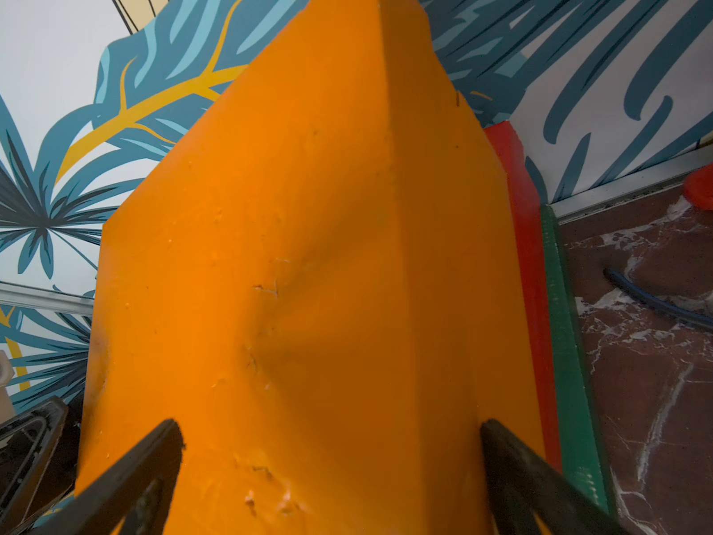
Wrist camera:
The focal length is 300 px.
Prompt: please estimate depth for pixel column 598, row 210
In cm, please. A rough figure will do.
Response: 39 centimeters

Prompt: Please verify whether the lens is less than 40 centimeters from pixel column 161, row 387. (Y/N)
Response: Y

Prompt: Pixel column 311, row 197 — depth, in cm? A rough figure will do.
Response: 11 centimeters

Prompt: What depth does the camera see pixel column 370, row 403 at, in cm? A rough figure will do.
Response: 8 centimeters

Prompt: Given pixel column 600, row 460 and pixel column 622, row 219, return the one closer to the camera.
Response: Pixel column 600, row 460

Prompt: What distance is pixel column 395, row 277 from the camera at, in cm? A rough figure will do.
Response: 9 centimeters

